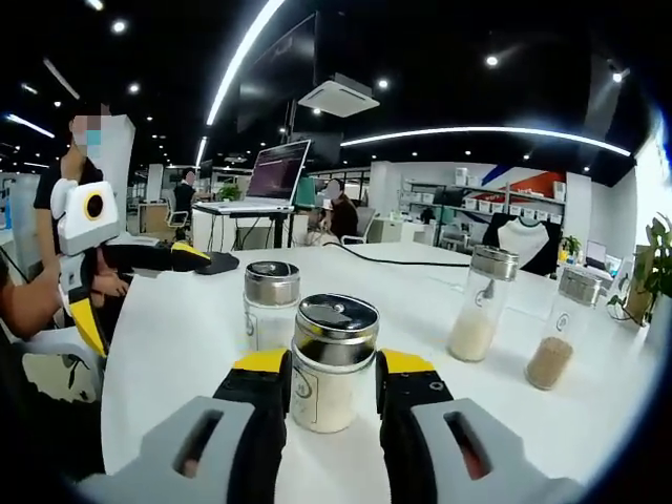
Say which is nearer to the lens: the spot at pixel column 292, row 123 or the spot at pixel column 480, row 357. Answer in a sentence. Of the spot at pixel column 292, row 123 and the spot at pixel column 480, row 357, the one in front from the camera's view is the spot at pixel column 480, row 357.
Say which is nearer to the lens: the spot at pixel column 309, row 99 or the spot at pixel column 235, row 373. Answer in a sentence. Of the spot at pixel column 309, row 99 and the spot at pixel column 235, row 373, the one in front from the camera's view is the spot at pixel column 235, row 373.
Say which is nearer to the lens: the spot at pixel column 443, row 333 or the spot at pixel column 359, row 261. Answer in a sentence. Of the spot at pixel column 443, row 333 and the spot at pixel column 359, row 261, the one in front from the camera's view is the spot at pixel column 443, row 333.
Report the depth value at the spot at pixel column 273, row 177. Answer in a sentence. The spot at pixel column 273, row 177 has a depth from the camera of 77.4 cm.
